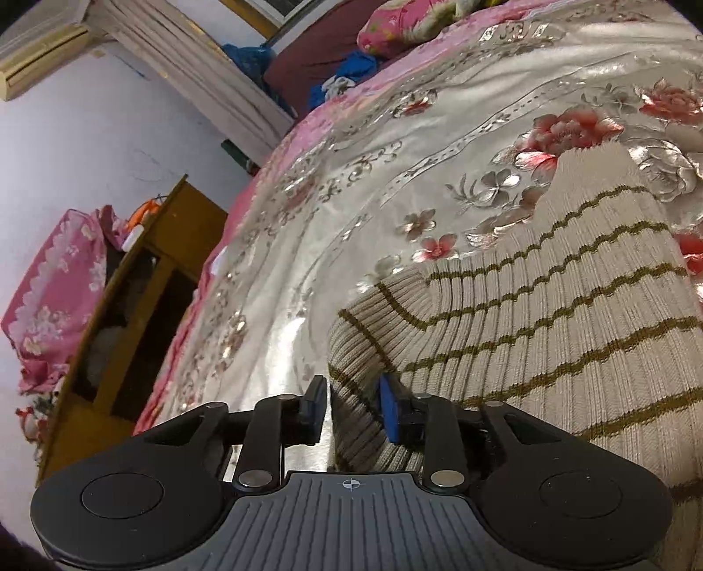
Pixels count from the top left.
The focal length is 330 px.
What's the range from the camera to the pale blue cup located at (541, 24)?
I'd need a view that shows the pale blue cup, and this one doesn't.

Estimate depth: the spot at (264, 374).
Its depth is about 315 millimeters.

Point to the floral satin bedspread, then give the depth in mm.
(351, 185), 415 millimeters

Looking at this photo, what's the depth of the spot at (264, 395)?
About 298 millimeters from the camera.

